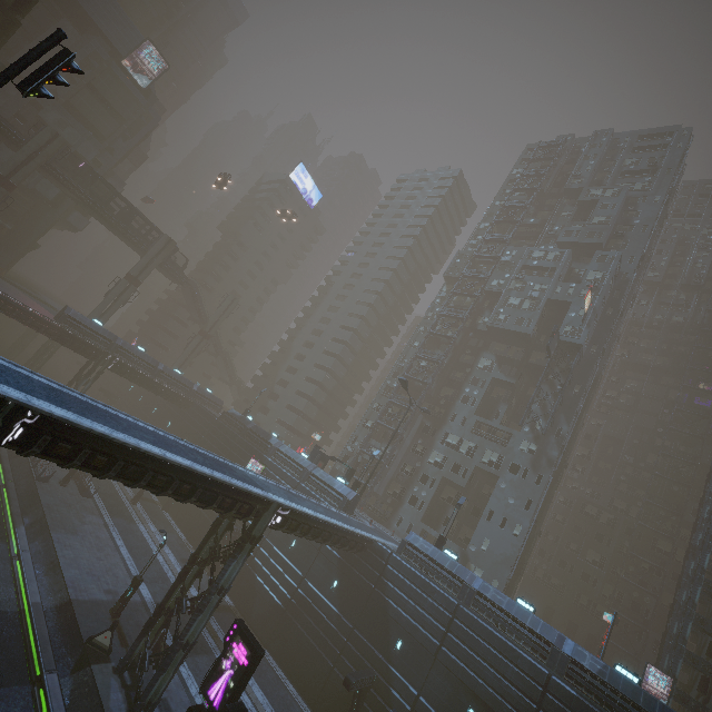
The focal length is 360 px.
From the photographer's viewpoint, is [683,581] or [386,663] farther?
[683,581]

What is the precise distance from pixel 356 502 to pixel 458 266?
141 ft

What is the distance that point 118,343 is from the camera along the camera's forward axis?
43406mm

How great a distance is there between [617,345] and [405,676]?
66.6 metres

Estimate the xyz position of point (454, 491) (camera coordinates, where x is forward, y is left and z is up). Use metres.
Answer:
(44.44, -12.29, -16.87)

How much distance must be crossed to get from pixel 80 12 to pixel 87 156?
2219 cm

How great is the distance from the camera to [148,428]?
1714 centimetres

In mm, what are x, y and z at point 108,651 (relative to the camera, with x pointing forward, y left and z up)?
(20062, 13950, -16646)

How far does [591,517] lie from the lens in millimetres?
54312

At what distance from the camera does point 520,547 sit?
3694 cm

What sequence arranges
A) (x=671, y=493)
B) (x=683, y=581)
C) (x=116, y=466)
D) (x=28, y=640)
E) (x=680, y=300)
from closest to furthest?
(x=116, y=466)
(x=28, y=640)
(x=683, y=581)
(x=671, y=493)
(x=680, y=300)

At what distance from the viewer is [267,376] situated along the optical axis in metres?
71.1

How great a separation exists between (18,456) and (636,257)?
3017 inches

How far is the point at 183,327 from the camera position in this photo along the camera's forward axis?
7231 centimetres

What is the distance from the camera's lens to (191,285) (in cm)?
6069

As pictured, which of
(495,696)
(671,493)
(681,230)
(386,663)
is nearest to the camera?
(495,696)

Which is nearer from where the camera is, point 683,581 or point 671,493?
point 683,581

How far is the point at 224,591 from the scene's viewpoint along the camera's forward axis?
1994 centimetres

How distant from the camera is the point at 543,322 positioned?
161 ft

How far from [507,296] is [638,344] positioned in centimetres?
3456

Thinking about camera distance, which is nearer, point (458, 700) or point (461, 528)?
point (458, 700)

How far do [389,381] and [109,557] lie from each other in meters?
39.3

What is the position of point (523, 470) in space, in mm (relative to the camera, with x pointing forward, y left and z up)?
(40719, -19151, -13043)
